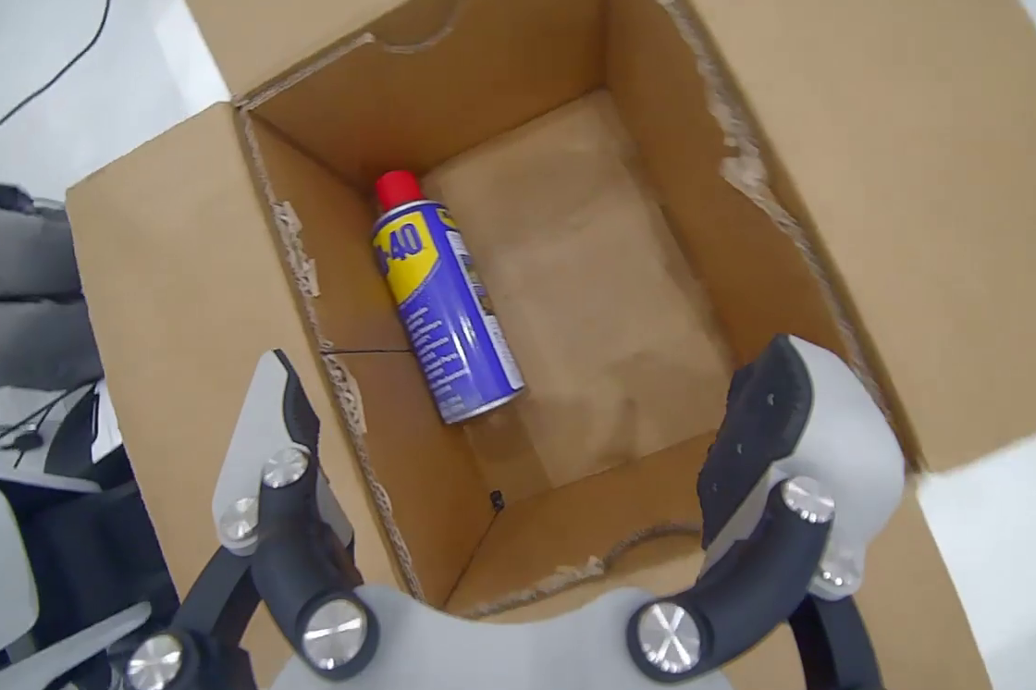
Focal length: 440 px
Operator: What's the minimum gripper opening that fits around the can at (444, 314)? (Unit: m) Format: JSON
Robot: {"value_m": 0.063}
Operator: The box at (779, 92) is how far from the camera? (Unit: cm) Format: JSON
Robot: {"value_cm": 18.7}
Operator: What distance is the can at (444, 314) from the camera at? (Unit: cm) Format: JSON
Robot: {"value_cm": 30.9}
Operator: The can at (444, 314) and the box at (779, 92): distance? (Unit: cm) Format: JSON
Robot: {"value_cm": 22.9}
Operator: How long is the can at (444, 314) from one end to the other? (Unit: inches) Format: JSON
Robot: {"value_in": 7.8}
